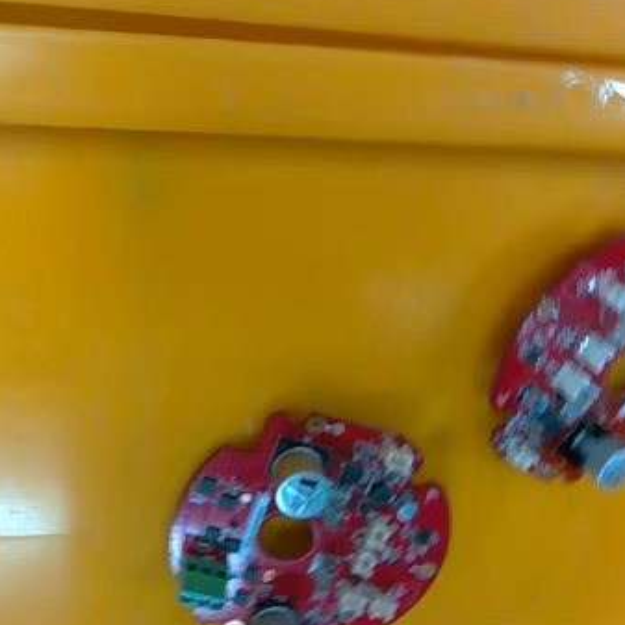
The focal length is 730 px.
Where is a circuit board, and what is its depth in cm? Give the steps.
Location: (306, 544)
Endpoints: (178, 508), (443, 555)
Apparent span = √((443 − 178)² + (555 − 508)²) = 269 px
Physical span ≈ 9.1 cm
Distance from the camera = focal length × physical span / apparent span = 730 × 9.1 / 269 = 24.7 cm
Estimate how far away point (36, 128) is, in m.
0.18
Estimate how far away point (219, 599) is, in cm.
23.1
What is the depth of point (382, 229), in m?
0.21
